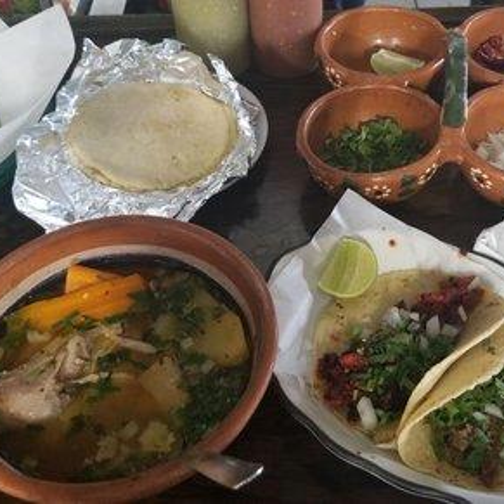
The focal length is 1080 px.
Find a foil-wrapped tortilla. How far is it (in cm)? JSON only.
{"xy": [94, 198], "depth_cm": 60.3}
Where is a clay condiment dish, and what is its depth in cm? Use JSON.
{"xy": [456, 141], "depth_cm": 62.0}
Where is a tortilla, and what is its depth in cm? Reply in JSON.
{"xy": [376, 310], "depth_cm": 58.8}
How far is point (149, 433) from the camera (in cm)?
51.8
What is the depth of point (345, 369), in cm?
55.2
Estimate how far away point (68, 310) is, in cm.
54.7
